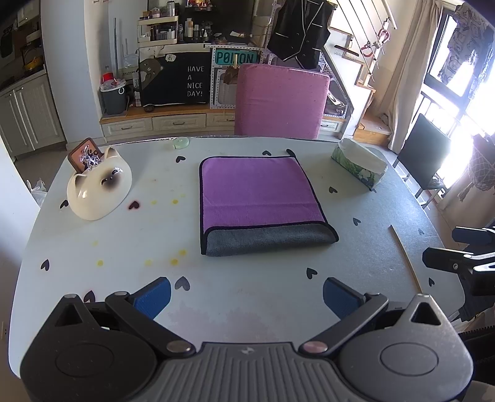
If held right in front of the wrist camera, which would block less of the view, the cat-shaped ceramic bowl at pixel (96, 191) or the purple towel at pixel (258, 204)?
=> the cat-shaped ceramic bowl
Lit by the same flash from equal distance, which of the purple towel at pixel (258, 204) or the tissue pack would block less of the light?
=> the tissue pack
